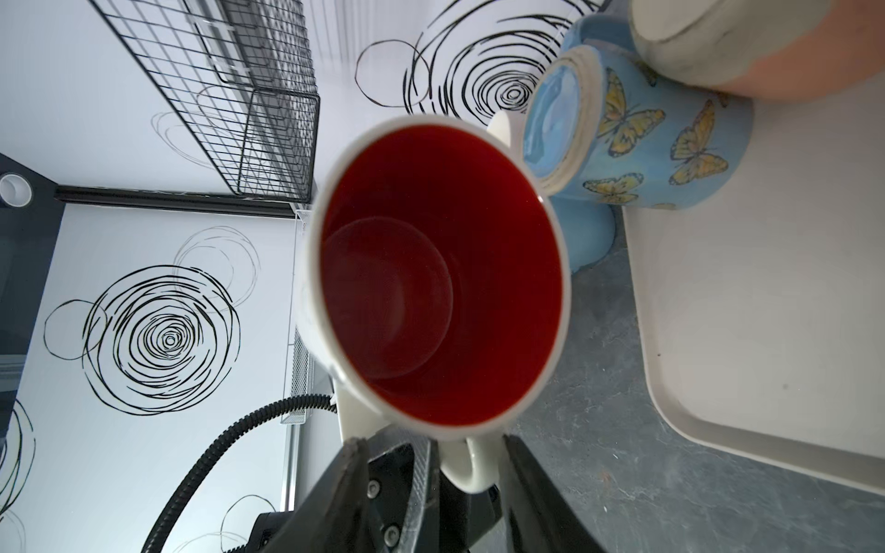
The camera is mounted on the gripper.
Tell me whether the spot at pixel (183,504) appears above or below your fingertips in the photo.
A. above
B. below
B
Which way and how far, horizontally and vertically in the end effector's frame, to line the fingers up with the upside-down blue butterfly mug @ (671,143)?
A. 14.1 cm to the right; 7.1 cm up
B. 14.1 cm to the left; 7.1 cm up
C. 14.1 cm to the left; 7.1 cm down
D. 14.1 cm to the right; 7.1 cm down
A
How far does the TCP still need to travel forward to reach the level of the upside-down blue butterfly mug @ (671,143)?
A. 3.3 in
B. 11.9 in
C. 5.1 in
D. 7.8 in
C
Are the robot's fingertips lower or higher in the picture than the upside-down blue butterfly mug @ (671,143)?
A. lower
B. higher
A
